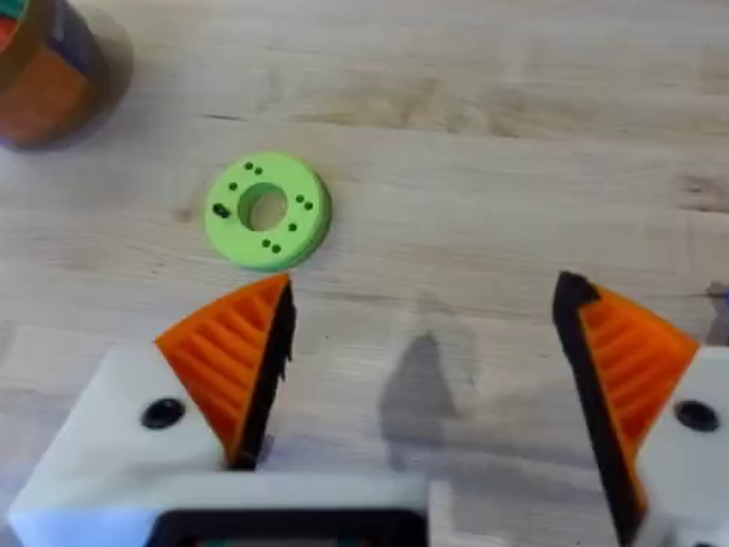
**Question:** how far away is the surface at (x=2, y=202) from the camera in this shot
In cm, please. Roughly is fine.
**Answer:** 47 centimetres.

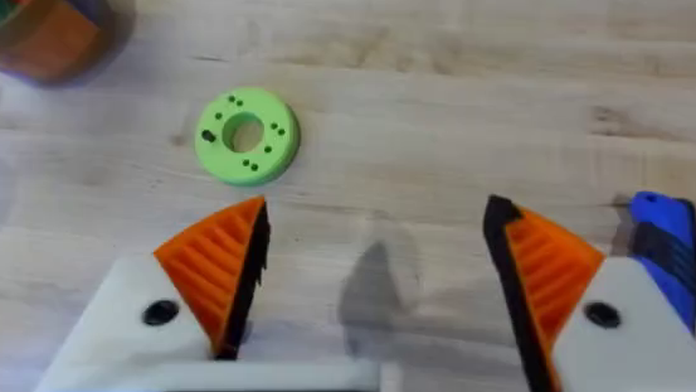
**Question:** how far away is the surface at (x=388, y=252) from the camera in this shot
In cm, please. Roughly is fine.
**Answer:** 38 centimetres.

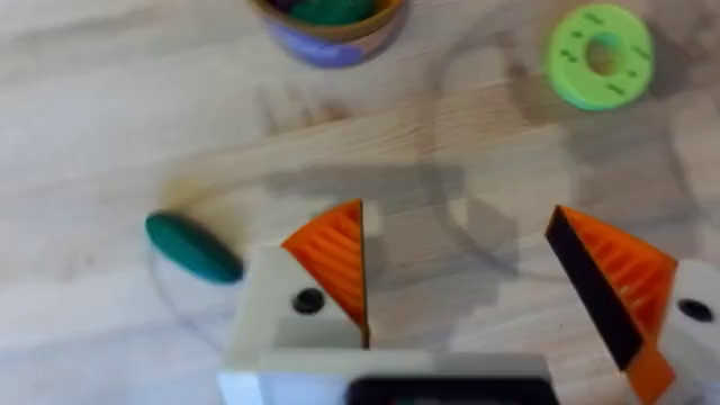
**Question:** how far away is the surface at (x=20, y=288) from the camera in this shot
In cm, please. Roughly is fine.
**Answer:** 35 centimetres.

